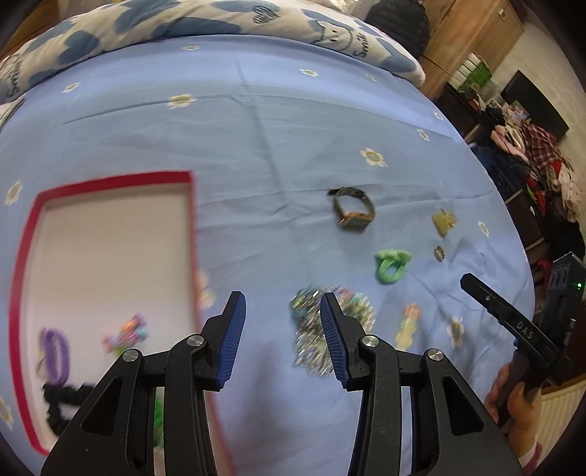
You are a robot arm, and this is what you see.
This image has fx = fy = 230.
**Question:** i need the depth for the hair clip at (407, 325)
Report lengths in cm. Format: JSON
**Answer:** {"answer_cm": 21.3}

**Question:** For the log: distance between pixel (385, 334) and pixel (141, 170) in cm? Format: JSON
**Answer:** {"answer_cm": 33.1}

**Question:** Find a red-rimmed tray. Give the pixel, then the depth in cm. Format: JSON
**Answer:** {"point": [192, 234], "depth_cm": 19.2}

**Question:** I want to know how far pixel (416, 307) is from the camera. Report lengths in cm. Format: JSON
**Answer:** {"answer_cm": 22.3}

